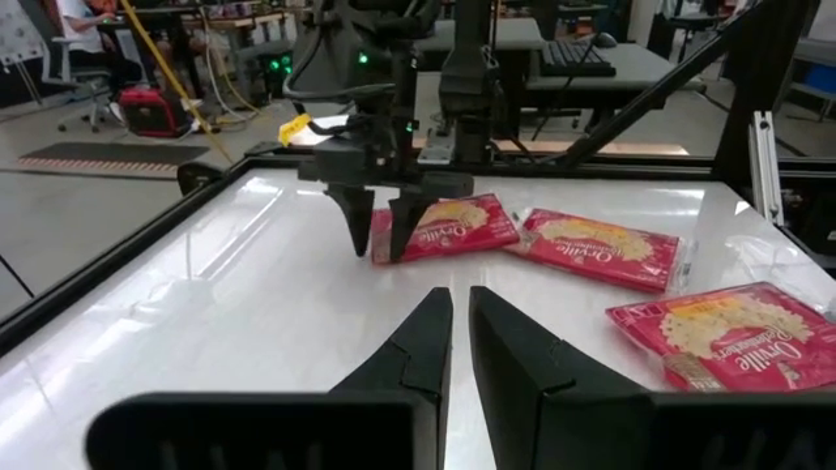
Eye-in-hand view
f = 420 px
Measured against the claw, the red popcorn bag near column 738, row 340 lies right.
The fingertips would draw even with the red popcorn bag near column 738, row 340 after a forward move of 17.5 centimeters.
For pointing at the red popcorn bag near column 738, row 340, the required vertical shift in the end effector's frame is down.
